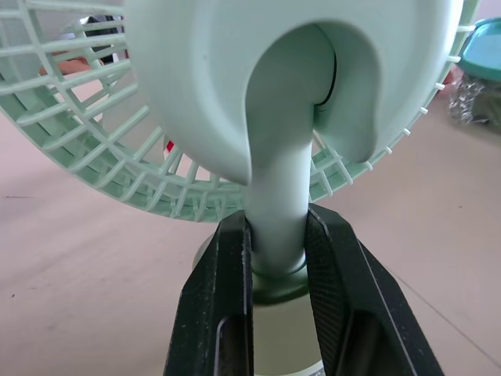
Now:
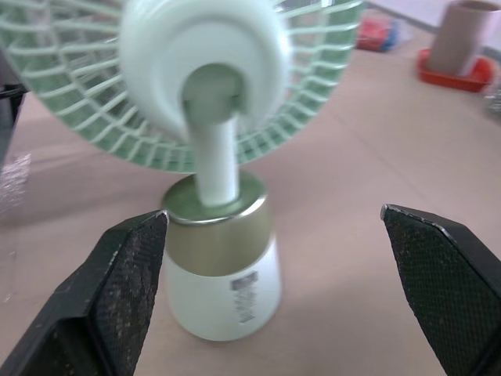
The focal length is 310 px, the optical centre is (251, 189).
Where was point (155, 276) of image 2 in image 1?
on the gripper
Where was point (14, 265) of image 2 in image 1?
out of view
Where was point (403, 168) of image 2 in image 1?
[393, 237]
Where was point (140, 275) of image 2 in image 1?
on the gripper
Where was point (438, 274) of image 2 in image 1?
on the gripper
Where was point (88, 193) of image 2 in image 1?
out of view
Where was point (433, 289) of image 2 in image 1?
on the gripper
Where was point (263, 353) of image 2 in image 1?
out of view
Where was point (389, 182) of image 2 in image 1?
hidden
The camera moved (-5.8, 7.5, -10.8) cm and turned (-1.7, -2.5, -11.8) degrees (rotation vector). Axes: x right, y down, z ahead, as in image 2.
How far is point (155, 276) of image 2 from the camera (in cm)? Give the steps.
Same point in image 1: it moves with the camera, so can't triangulate
Depth by eye ≈ 8.8 cm
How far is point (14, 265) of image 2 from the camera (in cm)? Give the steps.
Same point in image 1: out of view, so can't triangulate
Depth by eye ≈ 24.0 cm
